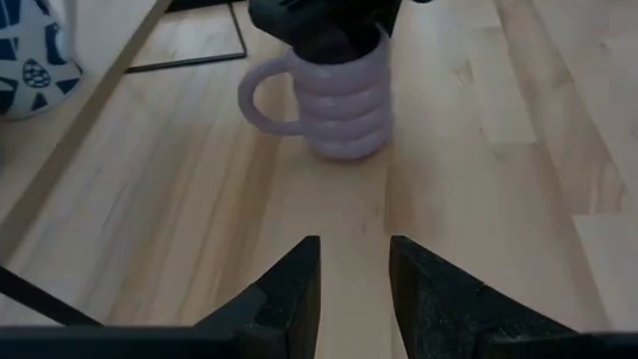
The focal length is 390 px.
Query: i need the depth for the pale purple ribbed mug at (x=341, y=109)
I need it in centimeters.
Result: 30.1 cm
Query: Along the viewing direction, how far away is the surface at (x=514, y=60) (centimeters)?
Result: 41.5 cm
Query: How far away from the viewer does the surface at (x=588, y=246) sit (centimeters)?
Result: 27.2 cm
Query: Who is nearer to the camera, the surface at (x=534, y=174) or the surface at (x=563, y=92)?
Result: The surface at (x=534, y=174)
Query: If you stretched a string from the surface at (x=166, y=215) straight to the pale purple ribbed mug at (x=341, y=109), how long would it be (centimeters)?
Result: 19.8 cm
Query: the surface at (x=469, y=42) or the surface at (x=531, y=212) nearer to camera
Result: The surface at (x=531, y=212)
